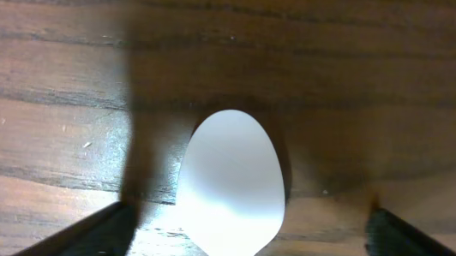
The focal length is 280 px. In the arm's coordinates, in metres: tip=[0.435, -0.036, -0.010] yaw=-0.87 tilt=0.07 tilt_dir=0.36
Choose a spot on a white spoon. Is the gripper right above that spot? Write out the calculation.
White spoon: pixel (230, 196)
Where the gripper would land: (247, 227)
Offset right in the image ~ -0.006 m
Offset up in the image ~ 0.015 m
Image right, in the arm's axes = (cos(yaw), sin(yaw)) = (cos(-0.87), sin(-0.87)) = (0.645, -0.764)
Image up, in the arm's axes = (-sin(yaw), cos(yaw)) = (0.764, 0.645)
Move = offset right * image right + offset up * image up = -0.006 * (0.645, -0.764) + 0.015 * (0.764, 0.645) = (0.008, 0.014) m
New position = tip + move = (0.435, -0.036) + (0.008, 0.014) = (0.443, -0.022) m
Length of the move = sqrt(0.008**2 + 0.014**2) = 0.016 m
Lined up (within 0.02 m)? 0.016 < 0.02, so yes
